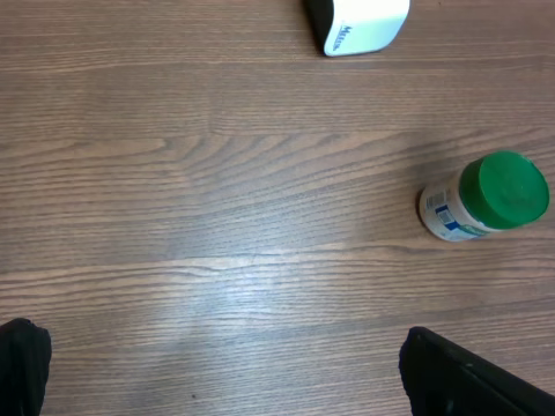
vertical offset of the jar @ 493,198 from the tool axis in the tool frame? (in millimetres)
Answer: down: 55
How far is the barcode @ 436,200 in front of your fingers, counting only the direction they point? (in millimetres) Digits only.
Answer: 257
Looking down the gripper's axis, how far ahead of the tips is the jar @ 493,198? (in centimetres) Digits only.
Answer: 21.0
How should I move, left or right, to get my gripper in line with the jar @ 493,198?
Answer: right
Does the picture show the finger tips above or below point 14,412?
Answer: above
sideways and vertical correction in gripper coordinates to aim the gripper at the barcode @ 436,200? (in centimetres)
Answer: right: 20.6, down: 7.9
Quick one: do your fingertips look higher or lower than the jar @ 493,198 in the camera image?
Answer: lower
